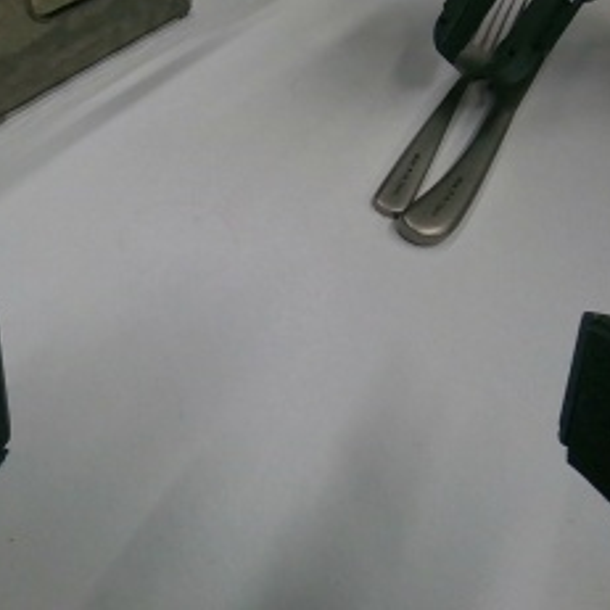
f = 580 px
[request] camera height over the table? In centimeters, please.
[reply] About 13.8 cm.
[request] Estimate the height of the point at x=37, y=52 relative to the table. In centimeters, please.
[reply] About 2.1 cm.
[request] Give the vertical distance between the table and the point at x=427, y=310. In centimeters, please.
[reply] About 0.0 cm.
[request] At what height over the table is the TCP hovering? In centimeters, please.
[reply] About 4.8 cm.
